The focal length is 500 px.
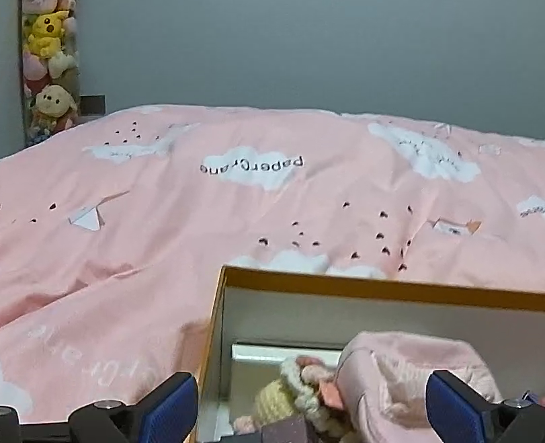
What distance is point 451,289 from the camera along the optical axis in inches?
13.78

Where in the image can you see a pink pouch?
(400, 370)

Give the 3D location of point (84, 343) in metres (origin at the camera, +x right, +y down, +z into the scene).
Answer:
(-0.147, 0.092, 0.359)

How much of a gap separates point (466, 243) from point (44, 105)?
200.5cm

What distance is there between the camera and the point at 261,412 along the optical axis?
0.963 feet

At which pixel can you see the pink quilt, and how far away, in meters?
(245, 189), 0.740 meters

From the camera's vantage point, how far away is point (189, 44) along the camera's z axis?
81.95 inches

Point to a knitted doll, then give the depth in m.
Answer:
(292, 390), 0.286 m

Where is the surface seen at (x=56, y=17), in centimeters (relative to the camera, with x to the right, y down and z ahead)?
(-93.6, -87.9, 188.1)

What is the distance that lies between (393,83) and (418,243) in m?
1.649

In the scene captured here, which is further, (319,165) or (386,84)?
(386,84)

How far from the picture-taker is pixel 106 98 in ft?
7.285

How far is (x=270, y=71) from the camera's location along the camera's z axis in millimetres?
2096

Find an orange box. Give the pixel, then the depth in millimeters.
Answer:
[400, 288], 349 millimeters

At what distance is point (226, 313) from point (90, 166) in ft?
1.842

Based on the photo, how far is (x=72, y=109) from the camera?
6.939 feet

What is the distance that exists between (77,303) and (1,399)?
0.408 feet

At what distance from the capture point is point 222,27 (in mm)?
2042

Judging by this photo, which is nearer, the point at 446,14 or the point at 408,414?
the point at 408,414

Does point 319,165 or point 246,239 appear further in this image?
point 319,165

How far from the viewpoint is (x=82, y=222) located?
590 mm
